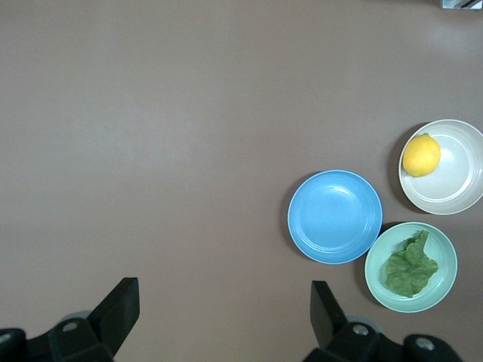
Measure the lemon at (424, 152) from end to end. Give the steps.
True size ≈ 7.9 cm
Edges: (406, 171), (436, 141)
Size in the image = √((436 - 406)² + (171 - 141)²) = 42 px
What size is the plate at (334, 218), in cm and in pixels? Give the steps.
True size ≈ 19.4 cm
Edges: (287, 216), (382, 216)
Size in the image = 382 - 287 = 95 px
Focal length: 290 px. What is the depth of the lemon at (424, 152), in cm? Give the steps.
Depth = focal length · true size / size in the image = 290 · 7.9 / 42 = 54.5 cm
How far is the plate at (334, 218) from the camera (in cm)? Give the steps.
Depth = focal length · true size / size in the image = 290 · 19.4 / 95 = 59.2 cm
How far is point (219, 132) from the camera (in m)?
0.610
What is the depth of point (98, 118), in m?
0.603
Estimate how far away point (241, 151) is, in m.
0.614
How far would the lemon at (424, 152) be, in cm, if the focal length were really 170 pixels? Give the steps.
Depth = focal length · true size / size in the image = 170 · 7.9 / 42 = 32.0 cm
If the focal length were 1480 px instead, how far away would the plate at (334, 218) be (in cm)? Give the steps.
Depth = focal length · true size / size in the image = 1480 · 19.4 / 95 = 302.2 cm
